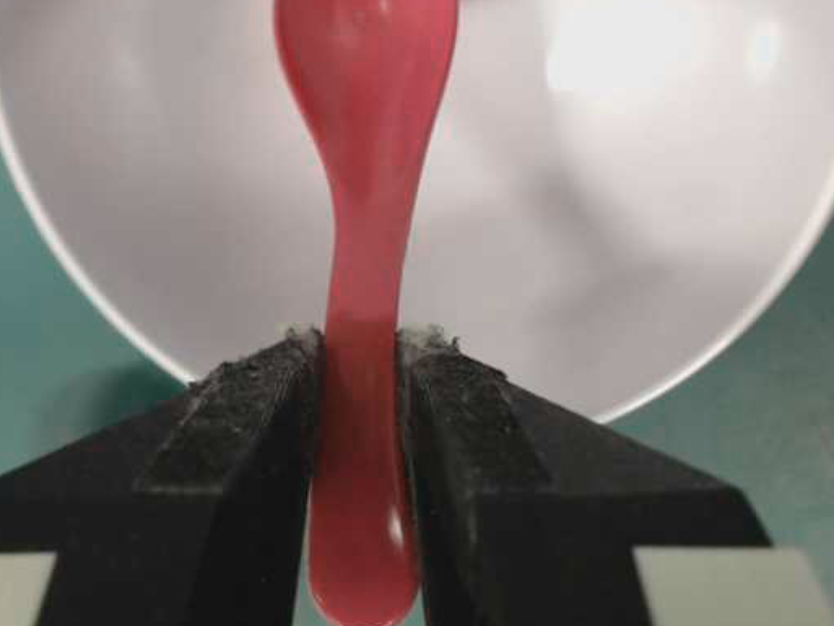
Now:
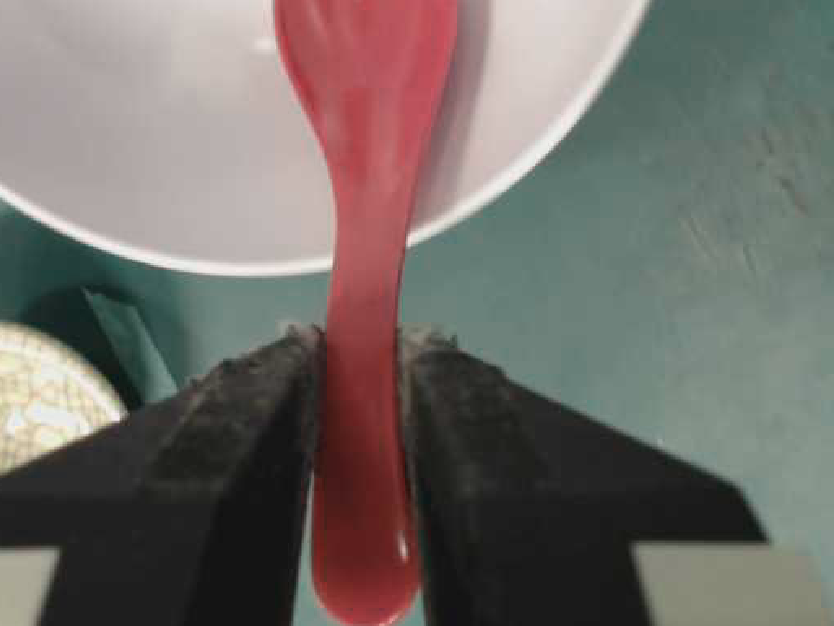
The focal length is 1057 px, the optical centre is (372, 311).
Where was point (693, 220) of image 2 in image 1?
[824, 431]
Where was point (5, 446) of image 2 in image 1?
hidden
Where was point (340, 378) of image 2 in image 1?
moved
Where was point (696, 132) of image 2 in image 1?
[832, 344]
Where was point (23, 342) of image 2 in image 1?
hidden
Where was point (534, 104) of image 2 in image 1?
[685, 325]
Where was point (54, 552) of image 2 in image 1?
on the gripper
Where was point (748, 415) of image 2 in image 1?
out of view
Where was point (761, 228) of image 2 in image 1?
out of view
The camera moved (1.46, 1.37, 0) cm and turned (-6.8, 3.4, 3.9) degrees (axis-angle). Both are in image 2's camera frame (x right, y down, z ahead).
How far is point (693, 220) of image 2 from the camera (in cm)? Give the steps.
Same point in image 1: (824, 431)
Lens distortion: small
Without the rotation = (824, 431) rotated by (6.8, -3.4, -3.9) degrees = (752, 276)
Disparity in x = 752 − 693 = 59 px
Pixels from centre = 752 − 372 = 380 px
Depth = (focal length × move right − pixels from centre × move ahead) / disparity = (1057 × 1.46 − 380 × 0) / 59 = (1543.22 − 0) / 59 = 1543.22 / 59 = 26.2 cm
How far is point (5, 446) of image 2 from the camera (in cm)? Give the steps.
Same point in image 1: hidden, so can't triangulate
Depth by eye ≈ 29.2 cm
